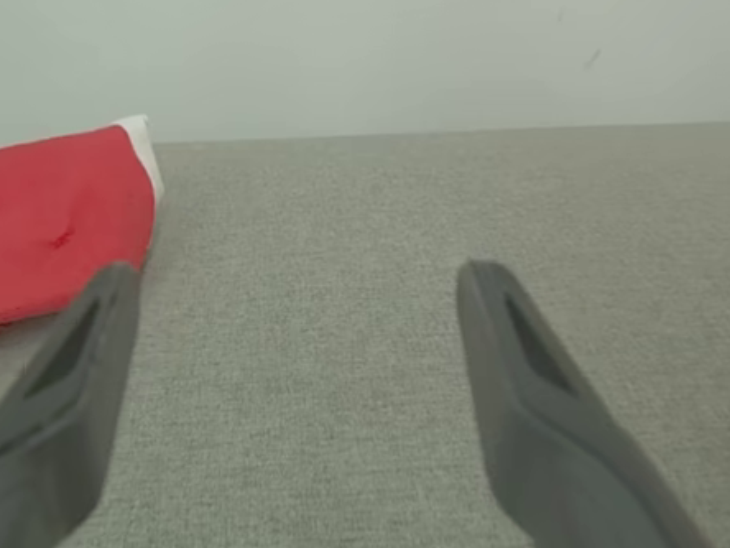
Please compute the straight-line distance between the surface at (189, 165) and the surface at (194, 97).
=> 212mm
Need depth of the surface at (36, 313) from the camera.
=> 292mm
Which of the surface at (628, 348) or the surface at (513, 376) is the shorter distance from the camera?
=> the surface at (513, 376)
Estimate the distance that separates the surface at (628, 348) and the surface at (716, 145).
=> 230mm
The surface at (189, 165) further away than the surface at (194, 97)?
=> no
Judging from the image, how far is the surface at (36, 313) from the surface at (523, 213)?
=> 227mm
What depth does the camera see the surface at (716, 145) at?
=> 479mm
